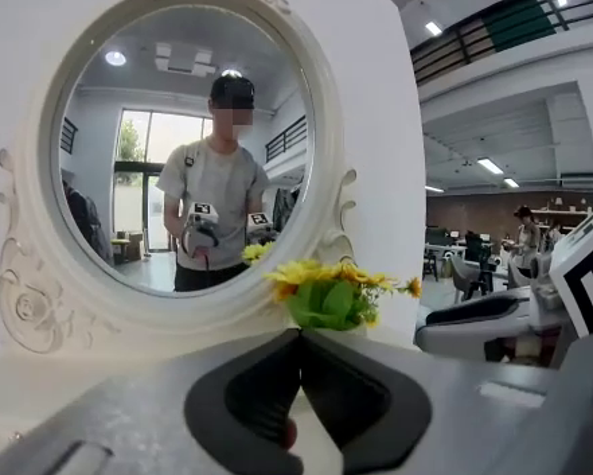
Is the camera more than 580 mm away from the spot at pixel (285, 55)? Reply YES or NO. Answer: NO.
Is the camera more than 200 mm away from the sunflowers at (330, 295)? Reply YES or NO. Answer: YES.
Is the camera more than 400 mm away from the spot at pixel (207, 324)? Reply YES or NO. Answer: NO.
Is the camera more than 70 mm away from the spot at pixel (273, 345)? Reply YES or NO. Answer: YES.
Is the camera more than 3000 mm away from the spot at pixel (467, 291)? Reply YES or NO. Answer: NO.
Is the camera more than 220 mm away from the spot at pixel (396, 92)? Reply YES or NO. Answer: YES.
